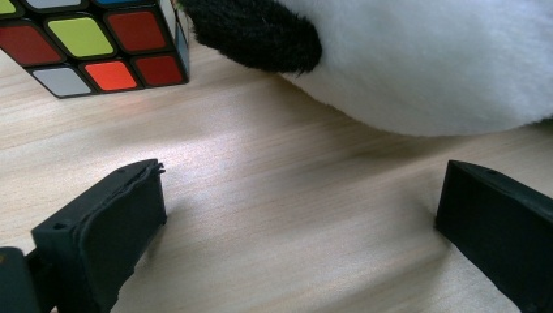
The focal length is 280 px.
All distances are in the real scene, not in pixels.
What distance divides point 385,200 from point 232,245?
56 millimetres

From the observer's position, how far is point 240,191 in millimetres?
103

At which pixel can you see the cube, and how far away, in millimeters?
(98, 42), 96 millimeters

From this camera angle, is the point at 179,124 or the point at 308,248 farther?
the point at 179,124

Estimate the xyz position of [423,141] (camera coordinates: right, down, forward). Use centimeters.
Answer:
(5.8, -0.6, 11.2)

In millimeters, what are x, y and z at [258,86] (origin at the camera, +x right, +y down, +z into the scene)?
(-8, -31, 124)

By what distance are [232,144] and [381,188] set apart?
58 millimetres

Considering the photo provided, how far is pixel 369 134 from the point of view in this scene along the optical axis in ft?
0.372

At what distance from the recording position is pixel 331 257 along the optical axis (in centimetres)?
9.3

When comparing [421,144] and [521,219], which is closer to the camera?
[521,219]

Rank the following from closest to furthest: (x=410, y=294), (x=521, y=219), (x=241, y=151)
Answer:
(x=521, y=219), (x=410, y=294), (x=241, y=151)

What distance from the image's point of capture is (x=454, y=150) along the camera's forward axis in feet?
0.364

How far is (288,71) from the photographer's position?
0.220ft

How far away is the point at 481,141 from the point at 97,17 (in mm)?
146

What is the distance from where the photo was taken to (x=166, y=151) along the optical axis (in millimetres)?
109

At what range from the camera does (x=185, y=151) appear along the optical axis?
0.110m

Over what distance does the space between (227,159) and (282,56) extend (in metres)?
0.055

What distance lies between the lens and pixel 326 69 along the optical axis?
0.220ft
